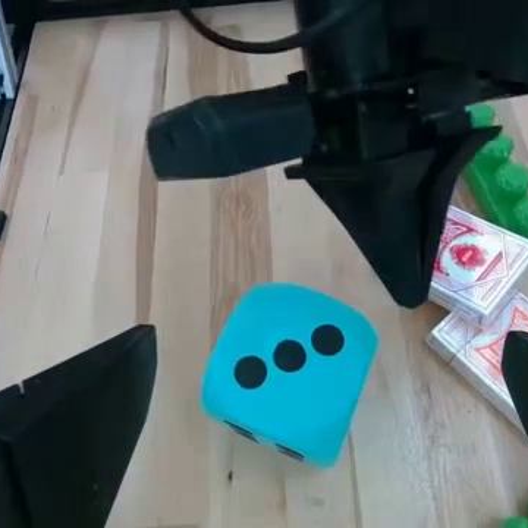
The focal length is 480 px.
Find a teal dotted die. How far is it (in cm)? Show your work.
Location: (298, 342)
Endpoints: (260, 441), (318, 292)
Span in the image = sqrt((318 - 260)^2 + (441 - 292)^2) = 160 px
Real span ≈ 8.1 cm
Depth = focal length * real span / span in the image = 480 * 8.1 / 160 = 24.3 cm
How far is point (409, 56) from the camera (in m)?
0.15
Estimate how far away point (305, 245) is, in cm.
36.4
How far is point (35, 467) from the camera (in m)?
0.06
